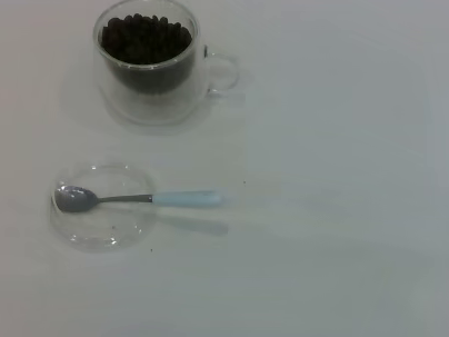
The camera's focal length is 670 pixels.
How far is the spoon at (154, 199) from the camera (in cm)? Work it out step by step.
Actual size ≈ 13.5 cm
Opposite edges: (55, 199), (221, 199)
Size in the image = 221 - 55 = 166 px
Distance from the camera = focal length * actual size / size in the image = 670 * 13.5 / 166 = 54.5 cm
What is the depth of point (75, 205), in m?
0.555
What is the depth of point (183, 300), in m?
0.520
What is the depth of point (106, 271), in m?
0.531
